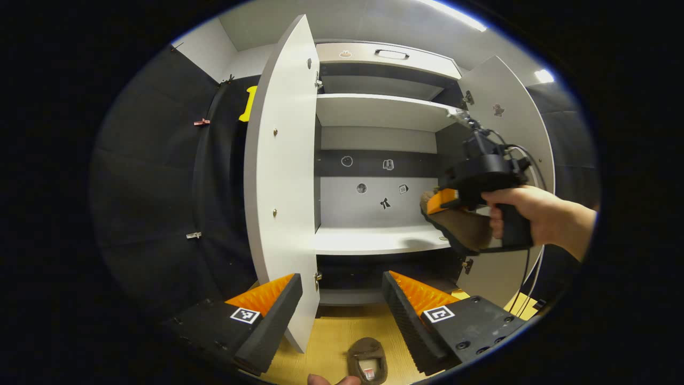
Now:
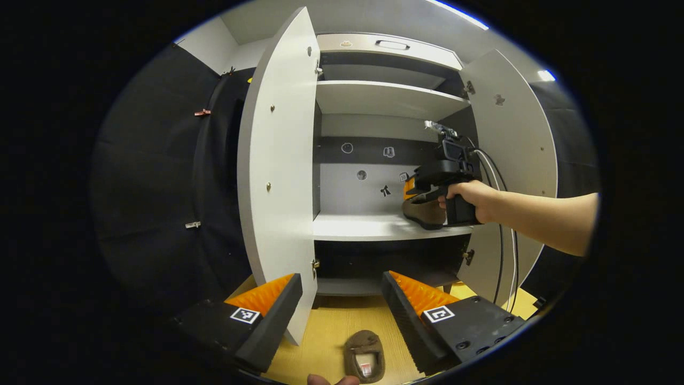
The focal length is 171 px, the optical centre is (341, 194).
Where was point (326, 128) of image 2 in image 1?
[326, 141]
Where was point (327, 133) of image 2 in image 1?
[327, 146]
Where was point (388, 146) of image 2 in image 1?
[388, 158]
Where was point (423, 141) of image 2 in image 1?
[422, 152]
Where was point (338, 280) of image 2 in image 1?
[340, 291]
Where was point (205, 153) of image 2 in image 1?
[205, 164]
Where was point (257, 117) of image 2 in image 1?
[262, 146]
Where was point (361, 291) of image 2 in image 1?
[363, 302]
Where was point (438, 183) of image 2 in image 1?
moved
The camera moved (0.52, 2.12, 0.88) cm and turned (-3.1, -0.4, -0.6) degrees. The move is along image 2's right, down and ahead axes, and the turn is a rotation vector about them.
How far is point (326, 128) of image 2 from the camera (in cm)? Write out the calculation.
Match in image 1: (326, 141)
Lens distortion: too large to triangulate
Estimated depth ≈ 62.9 cm
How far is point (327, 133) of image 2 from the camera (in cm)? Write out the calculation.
Match in image 1: (327, 146)
Lens distortion: too large to triangulate
Estimated depth ≈ 63.1 cm
